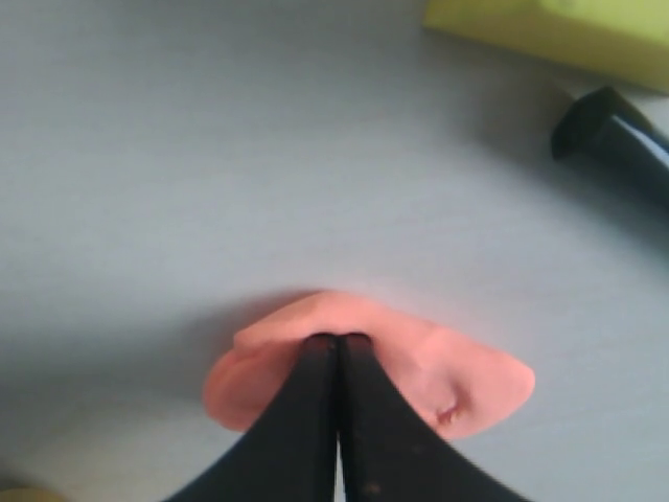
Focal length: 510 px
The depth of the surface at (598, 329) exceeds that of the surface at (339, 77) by 0.9 inches.
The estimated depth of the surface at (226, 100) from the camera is 4.0 inches.
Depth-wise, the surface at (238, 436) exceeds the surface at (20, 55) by 1.3 inches.
